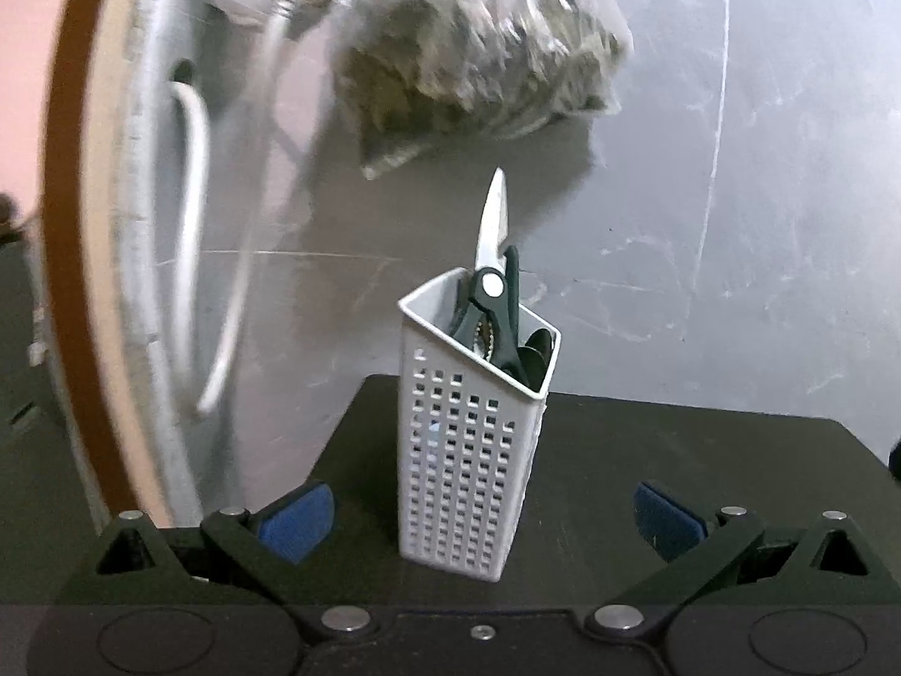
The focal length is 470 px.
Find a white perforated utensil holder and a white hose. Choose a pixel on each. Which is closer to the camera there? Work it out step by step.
White perforated utensil holder: at (469, 424), depth ~ 23.2 cm
White hose: at (271, 42), depth ~ 30.4 cm
Comparison: 23.2 < 30.4
Closer to the camera: white perforated utensil holder
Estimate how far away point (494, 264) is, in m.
0.28
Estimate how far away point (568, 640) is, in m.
0.05
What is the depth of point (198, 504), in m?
0.55
